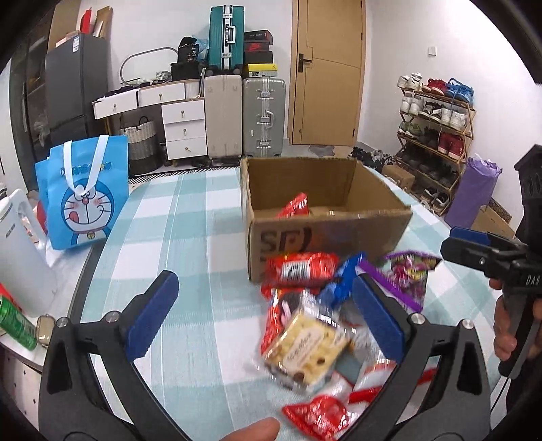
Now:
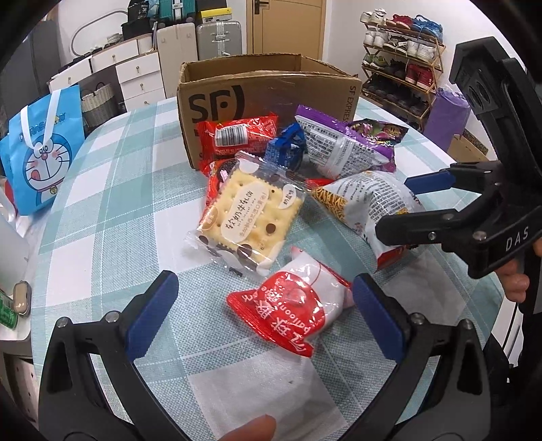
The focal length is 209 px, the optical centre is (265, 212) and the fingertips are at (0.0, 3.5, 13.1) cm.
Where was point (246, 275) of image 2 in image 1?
[295, 390]
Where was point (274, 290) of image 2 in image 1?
[318, 407]
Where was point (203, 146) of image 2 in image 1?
[266, 271]
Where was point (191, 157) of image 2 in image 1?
[252, 274]
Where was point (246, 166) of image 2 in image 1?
[309, 311]
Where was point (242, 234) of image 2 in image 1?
[299, 365]
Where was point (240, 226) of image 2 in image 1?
[298, 359]
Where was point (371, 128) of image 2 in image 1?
[412, 261]
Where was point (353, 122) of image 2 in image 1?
[397, 253]
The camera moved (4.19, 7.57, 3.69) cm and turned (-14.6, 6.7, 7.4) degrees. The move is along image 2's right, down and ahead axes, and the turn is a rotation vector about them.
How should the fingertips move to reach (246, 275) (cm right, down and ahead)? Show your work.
Same point in image 1: (295, 390)
Lens distortion: too large to triangulate
Depth by eye ≈ 14.6 cm
Right of the camera = (x − centre x) × depth ÷ focal length = (246 − 265) × 14.6 ÷ 209 = -1.3 cm
Down from the camera = (y − centre y) × depth ÷ focal length = (275 − 212) × 14.6 ÷ 209 = 4.4 cm
From the fingertips = (right, down, depth) − fingertips = (-1.3, 4.4, 14.6) − (0.0, 3.5, 13.1) = (-1.3, 0.9, 1.5) cm
Between the fingers? maybe
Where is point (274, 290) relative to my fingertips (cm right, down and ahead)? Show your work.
Same point in image 1: (318, 407)
Lens distortion: too large to triangulate
Depth by eye ≈ 11.4 cm
Right of the camera ≈ 0.5 cm
Down from the camera ≈ 4.5 cm
From the fingertips = (right, down, depth) − fingertips = (0.5, 4.5, 11.4) − (0.0, 3.5, 13.1) = (0.5, 1.0, -1.7) cm
Between the fingers? yes
